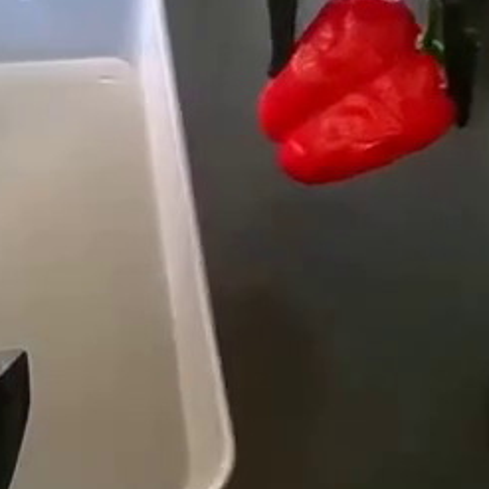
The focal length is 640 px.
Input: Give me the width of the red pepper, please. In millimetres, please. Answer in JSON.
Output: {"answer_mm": 65}
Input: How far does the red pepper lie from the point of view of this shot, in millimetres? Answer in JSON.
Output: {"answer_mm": 230}
